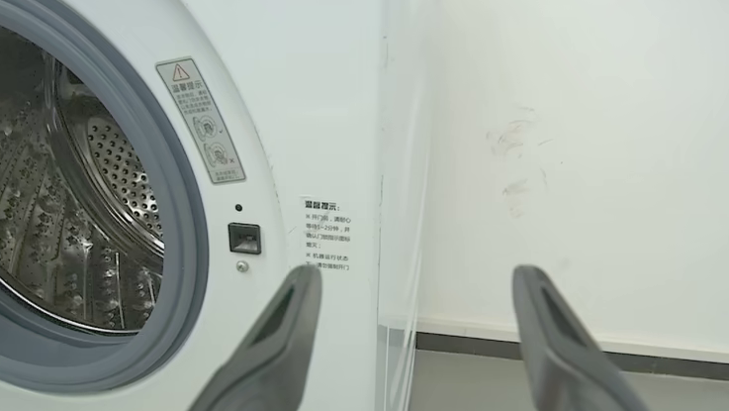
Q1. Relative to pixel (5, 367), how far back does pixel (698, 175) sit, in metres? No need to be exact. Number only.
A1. 0.36

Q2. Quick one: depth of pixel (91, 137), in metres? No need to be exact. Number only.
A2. 0.79

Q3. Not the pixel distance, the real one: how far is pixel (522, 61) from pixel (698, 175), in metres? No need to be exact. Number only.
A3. 0.37

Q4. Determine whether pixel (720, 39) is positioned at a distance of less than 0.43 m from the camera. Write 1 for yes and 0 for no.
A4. 0

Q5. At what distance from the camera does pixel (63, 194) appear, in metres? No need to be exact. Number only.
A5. 0.75

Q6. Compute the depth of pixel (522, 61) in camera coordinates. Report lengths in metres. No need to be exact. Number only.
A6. 0.84

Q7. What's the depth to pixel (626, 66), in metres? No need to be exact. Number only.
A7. 0.80

